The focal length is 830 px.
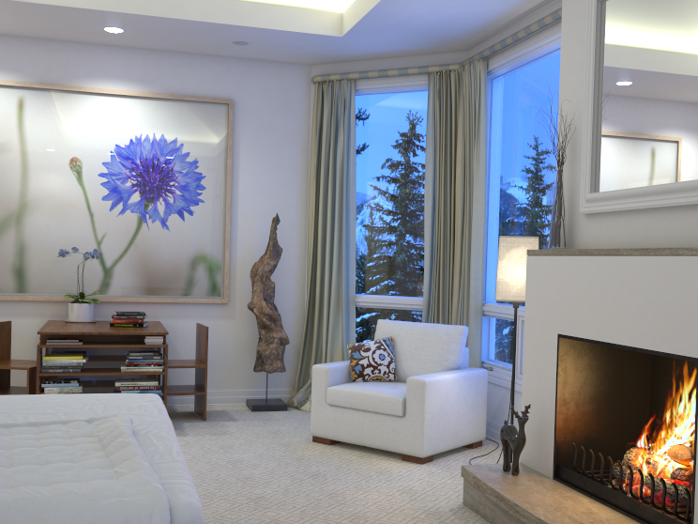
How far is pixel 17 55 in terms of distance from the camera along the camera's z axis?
18.4 feet

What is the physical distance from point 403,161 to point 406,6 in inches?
55.6

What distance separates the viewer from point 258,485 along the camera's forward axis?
3871 mm

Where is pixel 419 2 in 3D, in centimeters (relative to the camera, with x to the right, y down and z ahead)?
(39, -143, 462)

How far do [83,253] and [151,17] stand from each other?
168 centimetres

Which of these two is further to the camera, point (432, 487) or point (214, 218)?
point (214, 218)

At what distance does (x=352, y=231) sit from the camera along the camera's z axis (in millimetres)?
5980

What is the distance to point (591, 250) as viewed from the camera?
323 centimetres

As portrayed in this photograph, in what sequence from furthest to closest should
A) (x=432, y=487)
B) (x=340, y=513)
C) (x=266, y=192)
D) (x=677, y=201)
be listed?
(x=266, y=192) → (x=432, y=487) → (x=340, y=513) → (x=677, y=201)

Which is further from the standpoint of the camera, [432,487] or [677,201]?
[432,487]

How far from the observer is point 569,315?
3.37 metres

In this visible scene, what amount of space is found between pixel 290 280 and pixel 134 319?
1.28 m

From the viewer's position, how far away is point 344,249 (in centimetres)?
594

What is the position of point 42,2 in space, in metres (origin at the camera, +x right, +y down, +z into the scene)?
(-1.78, -1.50, 4.88)

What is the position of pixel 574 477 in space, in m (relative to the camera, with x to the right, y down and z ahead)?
(0.91, 0.87, 3.32)

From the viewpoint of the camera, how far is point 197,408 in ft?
18.3

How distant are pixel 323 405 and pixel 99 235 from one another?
2115mm

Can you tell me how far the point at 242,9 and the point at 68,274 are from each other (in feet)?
7.00

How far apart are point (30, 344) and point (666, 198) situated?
434 cm

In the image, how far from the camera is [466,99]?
5431 millimetres

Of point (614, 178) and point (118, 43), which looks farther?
point (118, 43)

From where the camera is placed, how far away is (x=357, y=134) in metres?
6.08

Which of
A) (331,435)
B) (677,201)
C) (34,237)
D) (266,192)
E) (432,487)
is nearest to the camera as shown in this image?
(677,201)
